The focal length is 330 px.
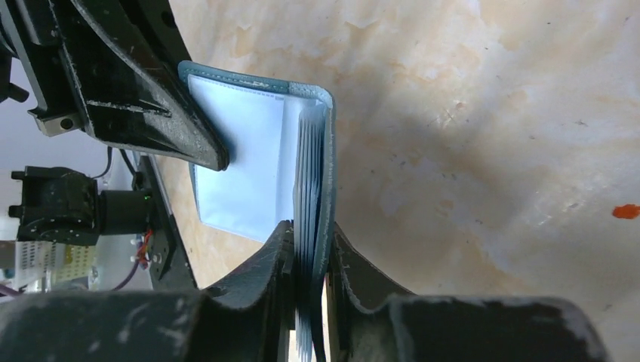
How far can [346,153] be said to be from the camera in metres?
0.20

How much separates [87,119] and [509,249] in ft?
0.71

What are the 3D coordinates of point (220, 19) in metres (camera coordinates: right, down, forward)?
(-0.105, -0.172, 0.340)

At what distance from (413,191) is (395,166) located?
0.02 metres

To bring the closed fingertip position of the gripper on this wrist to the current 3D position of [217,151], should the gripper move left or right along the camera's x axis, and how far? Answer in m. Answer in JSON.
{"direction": "left", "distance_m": 0.047}

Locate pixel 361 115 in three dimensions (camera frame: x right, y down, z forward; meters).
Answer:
(0.024, -0.039, 0.190)

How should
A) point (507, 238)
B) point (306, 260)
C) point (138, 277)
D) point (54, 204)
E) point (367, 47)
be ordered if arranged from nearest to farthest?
point (306, 260) < point (507, 238) < point (367, 47) < point (54, 204) < point (138, 277)

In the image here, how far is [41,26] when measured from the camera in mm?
148

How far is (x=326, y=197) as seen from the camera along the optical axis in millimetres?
107

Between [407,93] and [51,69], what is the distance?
0.607 ft

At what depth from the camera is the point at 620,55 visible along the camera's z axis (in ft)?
0.35

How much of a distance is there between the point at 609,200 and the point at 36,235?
0.50 m

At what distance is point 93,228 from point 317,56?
36.4 cm

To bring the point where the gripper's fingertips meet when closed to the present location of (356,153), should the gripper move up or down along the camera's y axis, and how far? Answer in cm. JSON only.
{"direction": "up", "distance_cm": 3.8}

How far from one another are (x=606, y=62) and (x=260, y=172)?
0.490 feet

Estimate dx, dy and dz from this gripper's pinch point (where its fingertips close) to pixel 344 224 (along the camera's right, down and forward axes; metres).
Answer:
(0.019, 0.004, 0.048)

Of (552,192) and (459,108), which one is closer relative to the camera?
(552,192)

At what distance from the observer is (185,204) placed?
39.6cm

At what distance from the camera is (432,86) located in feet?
0.52

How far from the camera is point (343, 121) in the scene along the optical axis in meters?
0.20

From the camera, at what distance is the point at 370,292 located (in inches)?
2.84

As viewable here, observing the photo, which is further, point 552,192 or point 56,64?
point 56,64

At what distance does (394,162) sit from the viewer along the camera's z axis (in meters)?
0.17

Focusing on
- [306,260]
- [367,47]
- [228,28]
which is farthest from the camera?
[228,28]

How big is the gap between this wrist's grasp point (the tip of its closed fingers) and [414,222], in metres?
0.05

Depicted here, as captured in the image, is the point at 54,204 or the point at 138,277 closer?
the point at 54,204

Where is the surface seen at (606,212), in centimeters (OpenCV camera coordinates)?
(9.6, 1.0, 10.8)
